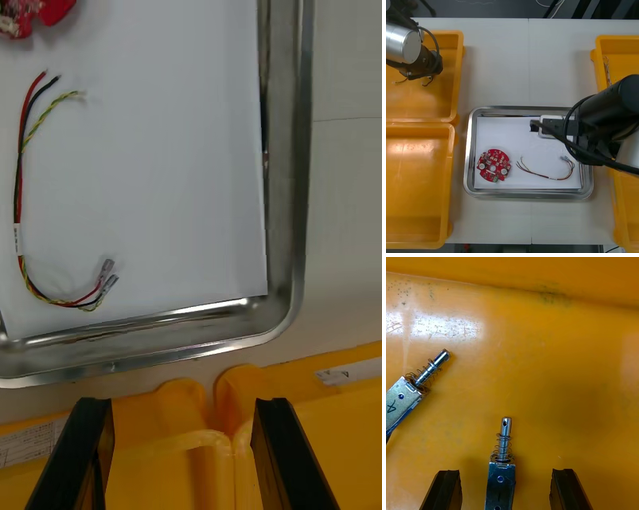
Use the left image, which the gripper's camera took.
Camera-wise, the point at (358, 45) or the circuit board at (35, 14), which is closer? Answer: The circuit board at (35, 14) is closest.
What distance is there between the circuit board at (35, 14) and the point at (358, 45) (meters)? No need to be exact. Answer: My estimate is 0.22 m.
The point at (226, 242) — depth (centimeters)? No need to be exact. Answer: It's about 25 cm away.
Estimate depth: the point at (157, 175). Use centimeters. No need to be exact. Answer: 23 cm, roughly.
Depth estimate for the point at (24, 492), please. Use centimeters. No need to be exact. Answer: Around 21 cm.
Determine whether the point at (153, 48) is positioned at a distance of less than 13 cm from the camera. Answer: Nope
